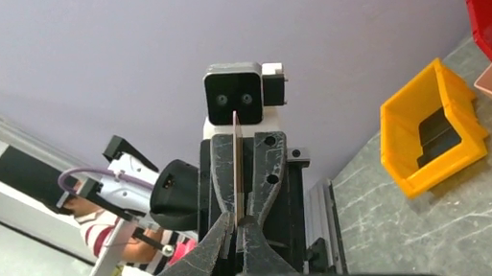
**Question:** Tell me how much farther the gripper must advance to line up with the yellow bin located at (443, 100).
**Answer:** approx. 308 millimeters

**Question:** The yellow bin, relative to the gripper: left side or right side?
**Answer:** right

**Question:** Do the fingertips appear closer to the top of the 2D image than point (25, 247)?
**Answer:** yes

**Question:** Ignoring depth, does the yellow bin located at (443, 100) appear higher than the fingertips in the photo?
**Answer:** yes

